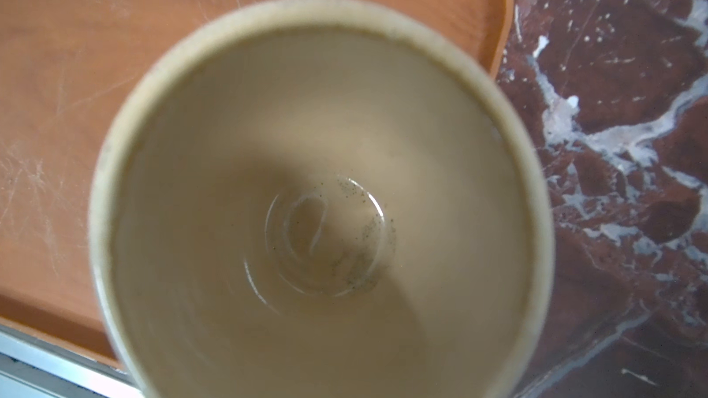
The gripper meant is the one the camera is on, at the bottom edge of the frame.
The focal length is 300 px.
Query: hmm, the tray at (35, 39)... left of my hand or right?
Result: left
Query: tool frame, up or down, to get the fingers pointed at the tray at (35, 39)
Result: up
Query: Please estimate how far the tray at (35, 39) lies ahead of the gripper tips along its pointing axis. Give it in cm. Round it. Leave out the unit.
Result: 12
